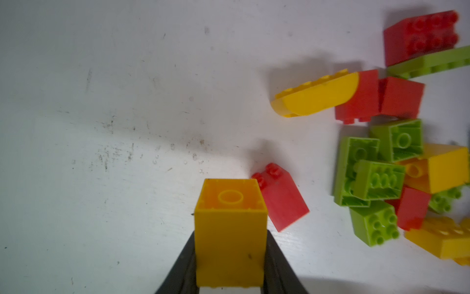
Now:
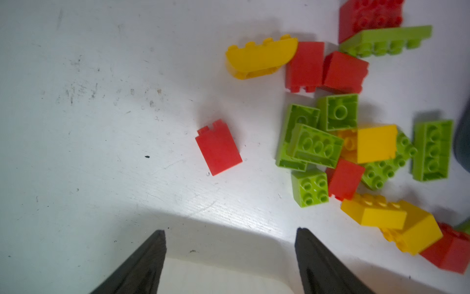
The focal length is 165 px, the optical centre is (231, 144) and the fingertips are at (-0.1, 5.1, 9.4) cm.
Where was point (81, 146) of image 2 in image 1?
[119, 214]
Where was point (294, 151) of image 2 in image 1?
[364, 192]
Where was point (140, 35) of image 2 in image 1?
[177, 86]
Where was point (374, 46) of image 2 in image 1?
[432, 68]
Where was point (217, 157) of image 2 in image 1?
[281, 210]
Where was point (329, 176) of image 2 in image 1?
[396, 208]
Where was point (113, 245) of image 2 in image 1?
out of view
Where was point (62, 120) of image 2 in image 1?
[96, 189]
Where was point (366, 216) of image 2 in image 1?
[445, 248]
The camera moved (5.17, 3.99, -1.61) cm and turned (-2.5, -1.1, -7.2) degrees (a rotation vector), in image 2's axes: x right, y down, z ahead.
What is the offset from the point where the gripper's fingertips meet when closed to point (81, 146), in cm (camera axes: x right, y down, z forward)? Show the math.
Same point in image 1: (119, 214)
Lens distortion: small, but non-square pixels can throw off triangulation
Depth by eye ≈ 17.8 cm
Right of the camera = (x − centre x) × depth ÷ focal length = (81 − 231) × 17.8 ÷ 165 = -16.2 cm
Down from the camera = (y − centre y) × depth ÷ focal length = (146 − 144) × 17.8 ÷ 165 = 0.2 cm
Offset = (right, down, depth) − fingertips = (-16.2, 0.2, 17.8) − (-0.1, 5.1, 9.4) = (-16.1, -4.9, 8.4) cm
If I closed now, would that point be between the fingertips? no
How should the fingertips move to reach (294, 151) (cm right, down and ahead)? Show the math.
Same point in image 1: (364, 192)
Lens distortion: small
With the camera's turn undone = (364, 192) rotated by (2.5, 1.1, 7.2) degrees = (361, 201)
Shift in x = 361 − 294 = 67 px
Pixels from centre = 361 − 231 = 130 px
Depth = (focal length × move right − pixels from centre × move ahead) ÷ shift = (165 × 5.17 − 130 × (-1.61)) ÷ 67 = (853.05 − (-209.3)) ÷ 67 = 1062.35 ÷ 67 = 15.9 cm
Right of the camera = (x − centre x) × depth ÷ focal length = (294 − 231) × 15.9 ÷ 165 = 6.1 cm
Down from the camera = (y − centre y) × depth ÷ focal length = (151 − 144) × 15.9 ÷ 165 = 0.7 cm
Offset = (right, down, depth) − fingertips = (6.1, 0.7, 15.9) − (-0.1, 5.1, 9.4) = (6.2, -4.4, 6.5) cm
If I closed now, would that point be between the fingertips? no
